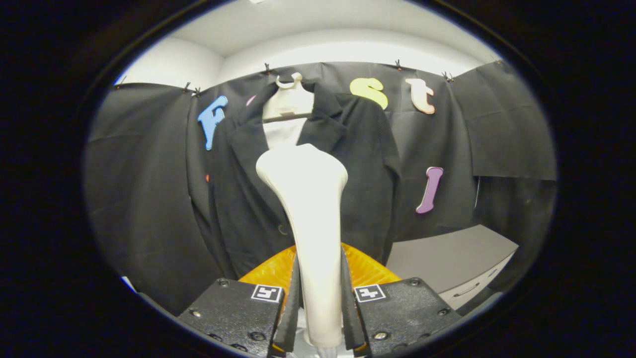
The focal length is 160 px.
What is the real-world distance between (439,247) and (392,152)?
0.414 m

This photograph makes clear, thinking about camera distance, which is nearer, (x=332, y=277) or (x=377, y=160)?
(x=332, y=277)

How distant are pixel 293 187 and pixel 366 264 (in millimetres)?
89

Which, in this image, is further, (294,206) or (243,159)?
(243,159)

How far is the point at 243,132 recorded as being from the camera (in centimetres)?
28.5

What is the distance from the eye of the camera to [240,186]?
0.940ft

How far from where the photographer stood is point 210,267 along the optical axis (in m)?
0.704

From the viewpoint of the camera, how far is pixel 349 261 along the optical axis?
0.341 feet

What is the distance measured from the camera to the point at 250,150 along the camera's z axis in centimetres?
28.4

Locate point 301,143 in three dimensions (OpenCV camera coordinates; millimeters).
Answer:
(-36, -76, 271)

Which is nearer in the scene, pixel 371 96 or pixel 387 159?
pixel 387 159

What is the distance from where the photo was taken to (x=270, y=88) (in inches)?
11.99

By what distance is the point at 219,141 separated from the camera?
0.986ft

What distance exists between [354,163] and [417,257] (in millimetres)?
383

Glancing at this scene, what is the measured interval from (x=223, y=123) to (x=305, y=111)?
0.210 m

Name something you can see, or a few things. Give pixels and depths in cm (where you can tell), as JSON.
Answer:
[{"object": "white hanger", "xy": [289, 100]}, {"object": "white garment steamer", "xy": [310, 219], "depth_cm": 11.8}, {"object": "black suit jacket", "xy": [364, 169], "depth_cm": 28.1}, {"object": "grey cabinet", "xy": [457, 263]}]

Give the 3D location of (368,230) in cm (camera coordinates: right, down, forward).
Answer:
(8.8, 10.8, 28.3)

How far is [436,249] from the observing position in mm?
372
